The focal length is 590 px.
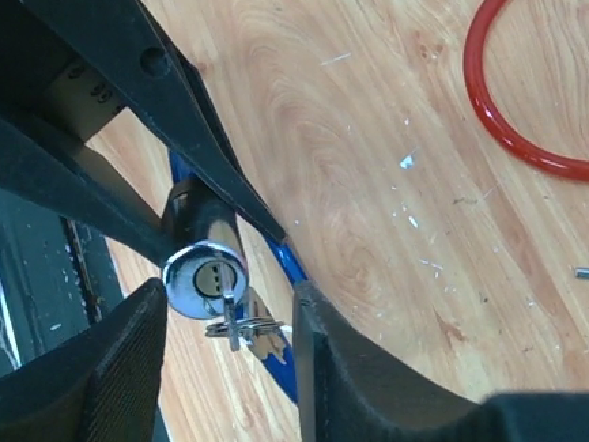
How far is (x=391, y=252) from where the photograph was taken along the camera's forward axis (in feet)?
1.303

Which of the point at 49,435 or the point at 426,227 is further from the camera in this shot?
the point at 426,227

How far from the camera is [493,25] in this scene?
0.414m

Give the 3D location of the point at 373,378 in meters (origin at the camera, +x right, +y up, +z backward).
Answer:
(0.011, -0.022, -0.084)

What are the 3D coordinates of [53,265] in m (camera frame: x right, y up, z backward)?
(-0.186, -0.035, -0.440)

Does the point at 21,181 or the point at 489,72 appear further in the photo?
the point at 489,72

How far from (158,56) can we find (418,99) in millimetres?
283

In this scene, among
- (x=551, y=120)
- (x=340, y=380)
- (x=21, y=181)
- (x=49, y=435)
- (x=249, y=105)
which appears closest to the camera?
(x=49, y=435)

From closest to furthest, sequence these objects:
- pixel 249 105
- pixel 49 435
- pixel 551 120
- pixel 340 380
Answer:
pixel 49 435, pixel 340 380, pixel 551 120, pixel 249 105

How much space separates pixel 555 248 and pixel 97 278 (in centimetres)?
32.1

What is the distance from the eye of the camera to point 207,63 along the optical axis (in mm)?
449

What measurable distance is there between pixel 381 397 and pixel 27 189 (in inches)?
4.92

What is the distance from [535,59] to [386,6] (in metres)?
0.109

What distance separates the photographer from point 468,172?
39.8cm

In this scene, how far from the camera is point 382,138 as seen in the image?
41.3 cm

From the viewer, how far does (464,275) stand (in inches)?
15.20

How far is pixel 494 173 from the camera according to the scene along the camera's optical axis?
395 mm

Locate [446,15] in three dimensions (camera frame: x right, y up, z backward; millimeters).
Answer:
(107, 146, -421)

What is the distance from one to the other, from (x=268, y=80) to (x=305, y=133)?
52mm

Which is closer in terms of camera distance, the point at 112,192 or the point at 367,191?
the point at 112,192

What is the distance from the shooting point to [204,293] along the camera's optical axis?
6.20 inches

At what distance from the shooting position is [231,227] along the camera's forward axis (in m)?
0.175
